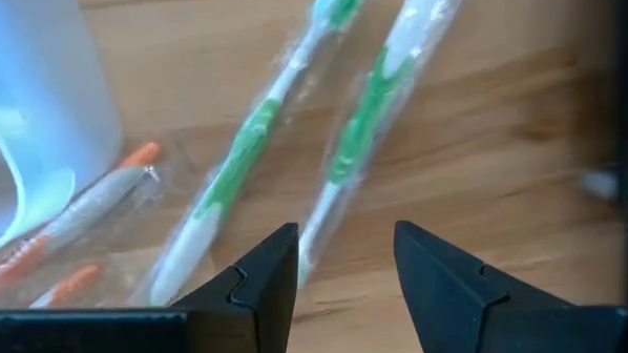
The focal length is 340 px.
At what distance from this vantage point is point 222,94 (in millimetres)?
143

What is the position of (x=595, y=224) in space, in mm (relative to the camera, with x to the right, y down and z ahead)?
(133, 23, 157)

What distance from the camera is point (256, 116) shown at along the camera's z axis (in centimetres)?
14.5

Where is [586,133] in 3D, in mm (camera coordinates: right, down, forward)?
(120, -19, 146)

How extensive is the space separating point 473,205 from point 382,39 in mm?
85

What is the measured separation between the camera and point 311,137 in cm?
14.7

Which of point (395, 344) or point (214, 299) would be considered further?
point (395, 344)

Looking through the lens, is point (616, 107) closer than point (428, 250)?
No

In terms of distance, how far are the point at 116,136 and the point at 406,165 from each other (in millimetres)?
125

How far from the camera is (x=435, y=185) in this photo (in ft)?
0.501

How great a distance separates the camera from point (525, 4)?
0.133 m

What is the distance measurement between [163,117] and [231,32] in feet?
0.151

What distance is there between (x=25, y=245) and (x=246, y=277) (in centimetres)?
15.0

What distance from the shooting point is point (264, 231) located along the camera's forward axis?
0.519 feet

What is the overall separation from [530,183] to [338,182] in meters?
0.088

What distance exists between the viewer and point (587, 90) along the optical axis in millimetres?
141

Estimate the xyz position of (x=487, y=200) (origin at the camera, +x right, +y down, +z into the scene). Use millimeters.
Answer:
(80, 11, 154)

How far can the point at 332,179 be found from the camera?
0.498 feet

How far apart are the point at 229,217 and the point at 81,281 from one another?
0.253ft

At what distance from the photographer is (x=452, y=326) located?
2.78 inches

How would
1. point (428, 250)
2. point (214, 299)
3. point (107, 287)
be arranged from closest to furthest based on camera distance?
point (214, 299), point (428, 250), point (107, 287)

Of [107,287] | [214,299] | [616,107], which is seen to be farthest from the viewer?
[107,287]
